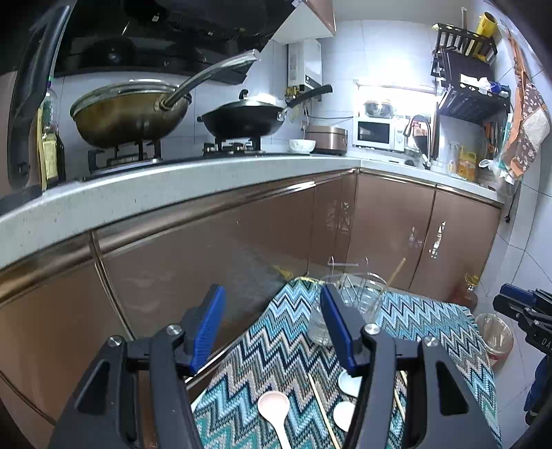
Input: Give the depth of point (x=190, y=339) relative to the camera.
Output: 2.8 inches
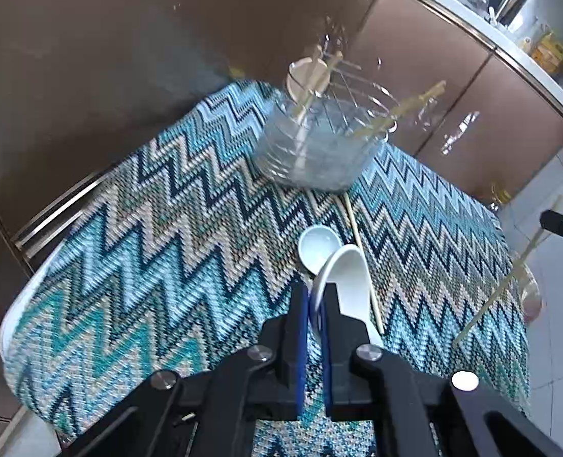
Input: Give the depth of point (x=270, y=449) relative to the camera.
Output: 7.8 inches
